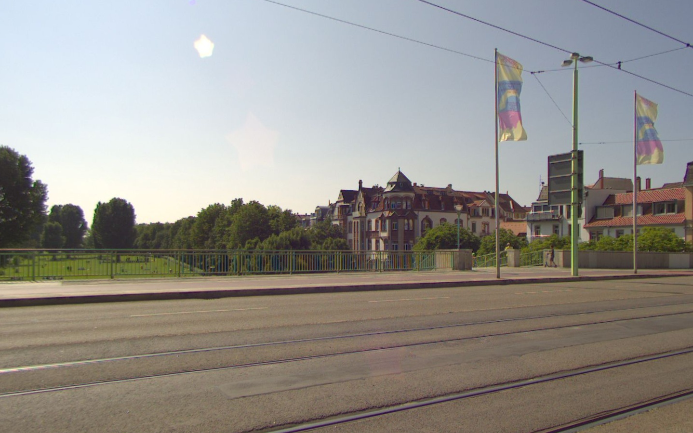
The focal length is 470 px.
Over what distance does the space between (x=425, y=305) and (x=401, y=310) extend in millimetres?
1956

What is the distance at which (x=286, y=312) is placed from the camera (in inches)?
379

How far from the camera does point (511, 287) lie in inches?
650

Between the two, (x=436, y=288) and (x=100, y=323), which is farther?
(x=436, y=288)

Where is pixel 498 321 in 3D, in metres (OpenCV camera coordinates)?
(2.75, 1.83, 8.62)

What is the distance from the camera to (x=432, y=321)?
850 centimetres

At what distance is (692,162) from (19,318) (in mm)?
62482

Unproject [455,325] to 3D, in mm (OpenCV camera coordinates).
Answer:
(1847, 1791, 8068)

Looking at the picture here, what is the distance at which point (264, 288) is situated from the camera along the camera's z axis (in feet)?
48.9

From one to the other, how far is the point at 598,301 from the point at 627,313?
1815mm

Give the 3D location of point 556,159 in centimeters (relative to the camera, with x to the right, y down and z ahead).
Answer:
(1107, -285, 2543)

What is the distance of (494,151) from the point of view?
21.6m

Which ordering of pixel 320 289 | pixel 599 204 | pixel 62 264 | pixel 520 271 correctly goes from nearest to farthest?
pixel 320 289 → pixel 62 264 → pixel 520 271 → pixel 599 204

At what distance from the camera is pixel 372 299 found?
40.0 feet

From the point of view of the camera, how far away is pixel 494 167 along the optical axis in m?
21.5

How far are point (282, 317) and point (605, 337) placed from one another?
18.4ft

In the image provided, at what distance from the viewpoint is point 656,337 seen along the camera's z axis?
287 inches

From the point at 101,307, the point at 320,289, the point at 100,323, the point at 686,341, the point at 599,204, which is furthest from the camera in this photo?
the point at 599,204

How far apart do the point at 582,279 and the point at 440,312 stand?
14344 millimetres

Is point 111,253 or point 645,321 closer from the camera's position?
point 645,321

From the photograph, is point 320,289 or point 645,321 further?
point 320,289

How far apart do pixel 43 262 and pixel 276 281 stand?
8094mm

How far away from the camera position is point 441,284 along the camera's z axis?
17316 millimetres
